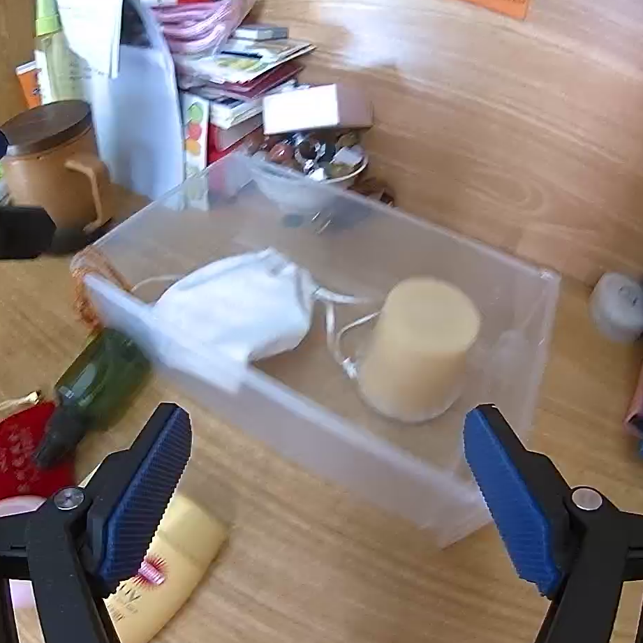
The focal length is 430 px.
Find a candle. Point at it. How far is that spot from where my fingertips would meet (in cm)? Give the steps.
Where the fingertips would meet: at (328, 419), depth ≈ 12.9 cm
Candle: at (415, 361), depth ≈ 21.7 cm
Forward = object depth - fingertip depth = 21.7 - 12.9 = 8.8 cm
Right of the fingertips ≈ 4.5 cm
Down from the fingertips ≈ -0.5 cm
Straight-line distance = sqrt(forward^2 + right^2 + down^2) = sqrt(8.8^2 + 4.5^2 + (-0.5)^2) = 9.9 cm
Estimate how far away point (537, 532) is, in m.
0.065
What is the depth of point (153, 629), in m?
0.153
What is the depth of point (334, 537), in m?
0.206
